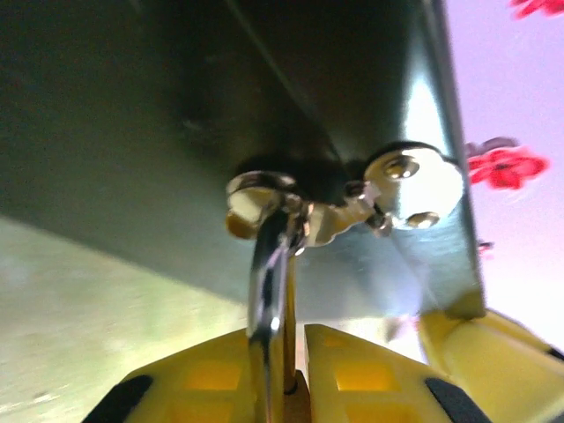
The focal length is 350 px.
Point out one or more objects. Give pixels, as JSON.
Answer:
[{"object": "round silver latch plate", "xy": [414, 181]}, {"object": "padlock", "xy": [267, 264]}]

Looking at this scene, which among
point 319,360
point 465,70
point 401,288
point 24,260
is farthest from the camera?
point 465,70

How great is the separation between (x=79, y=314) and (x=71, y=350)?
0.01 meters

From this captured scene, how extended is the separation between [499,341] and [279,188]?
0.12 meters

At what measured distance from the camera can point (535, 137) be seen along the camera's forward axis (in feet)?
1.73

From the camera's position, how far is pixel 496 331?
0.448 feet

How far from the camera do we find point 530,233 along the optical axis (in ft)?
1.71

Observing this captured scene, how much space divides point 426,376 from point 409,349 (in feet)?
1.40

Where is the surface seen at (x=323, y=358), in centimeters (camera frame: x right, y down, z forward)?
(0.8, 3.0, 7.0)

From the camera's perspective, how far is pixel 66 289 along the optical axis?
110 mm

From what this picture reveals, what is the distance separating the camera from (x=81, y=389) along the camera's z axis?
4.47 inches

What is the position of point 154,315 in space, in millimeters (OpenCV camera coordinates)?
(-51, 42, 139)

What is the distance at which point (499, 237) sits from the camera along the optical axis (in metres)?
0.54

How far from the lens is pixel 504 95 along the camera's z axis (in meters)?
0.55

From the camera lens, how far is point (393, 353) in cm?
7.1

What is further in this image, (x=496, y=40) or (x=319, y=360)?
(x=496, y=40)

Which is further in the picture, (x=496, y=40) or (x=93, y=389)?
(x=496, y=40)

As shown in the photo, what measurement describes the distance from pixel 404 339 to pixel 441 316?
32.2cm
